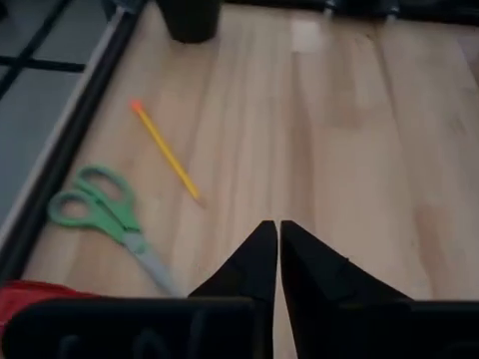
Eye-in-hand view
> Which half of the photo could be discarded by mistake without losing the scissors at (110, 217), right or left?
Right.
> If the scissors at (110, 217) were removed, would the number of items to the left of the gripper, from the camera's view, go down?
Yes.
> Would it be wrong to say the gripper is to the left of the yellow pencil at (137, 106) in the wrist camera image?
Yes.
